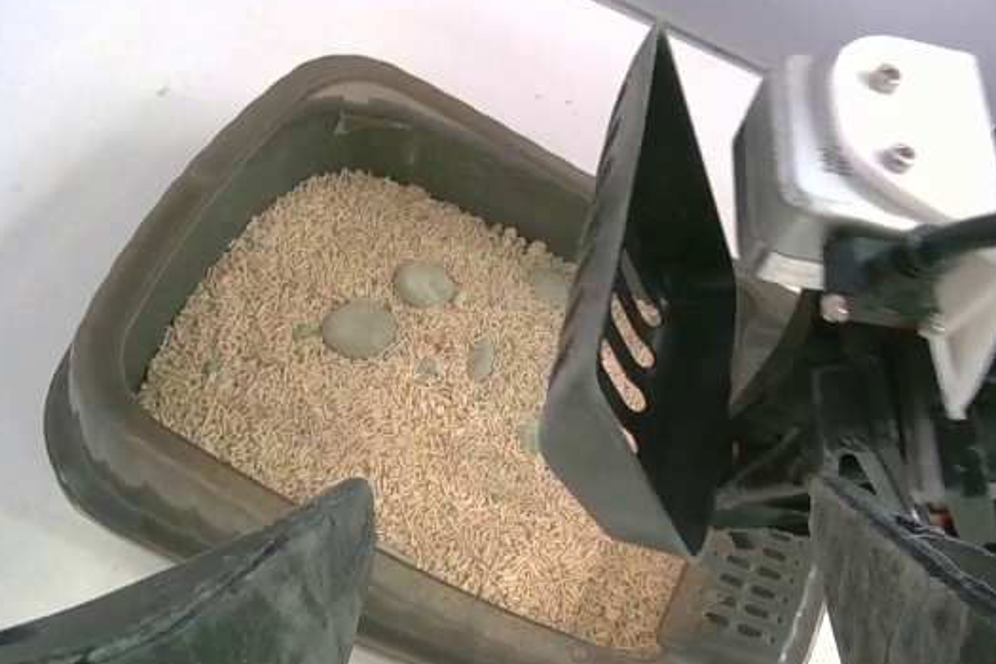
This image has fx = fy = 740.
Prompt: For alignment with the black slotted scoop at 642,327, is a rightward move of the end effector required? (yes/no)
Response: yes

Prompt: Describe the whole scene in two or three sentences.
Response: A grey-brown tray filled with tan pellets sits on a white surface, with several rounded greyish-green lumps among the pellets. A black slotted scoop is held over the tray, attached to a mechanism with a white and silver part. Two dark gripper fingers reach in from the bottom edge of the view.

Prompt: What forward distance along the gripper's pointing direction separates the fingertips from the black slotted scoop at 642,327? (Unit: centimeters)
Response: 9.3 cm

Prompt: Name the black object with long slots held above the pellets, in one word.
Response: Scoop

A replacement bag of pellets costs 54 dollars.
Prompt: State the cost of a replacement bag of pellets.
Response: 54 dollars

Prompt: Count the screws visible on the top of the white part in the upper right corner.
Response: There are two screws on top of the white part.

